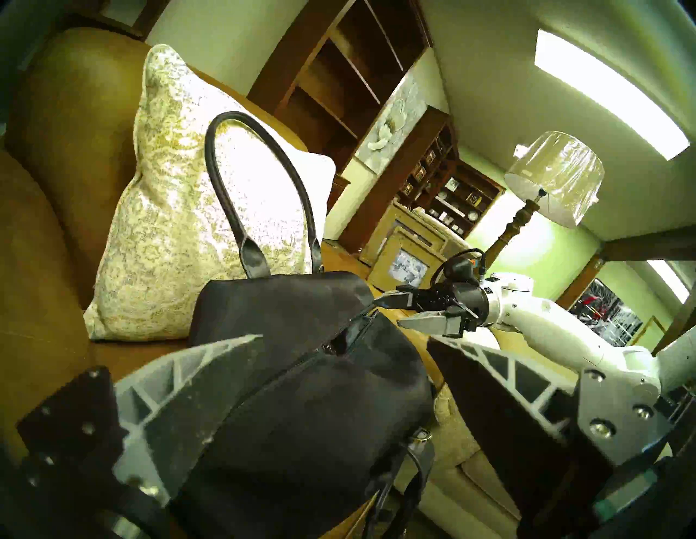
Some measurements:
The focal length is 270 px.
The distance of the surface at (307, 59) from the surface at (580, 146) is about 1.4 m.
Comparing the surface at (580, 146) with the surface at (320, 439), the nearer to the camera is the surface at (320, 439).
As for the surface at (289, 106) and the surface at (504, 74), the farther away is the surface at (504, 74).
The Euclidean distance from the surface at (289, 106) to the surface at (307, 58) measures 0.4 m.
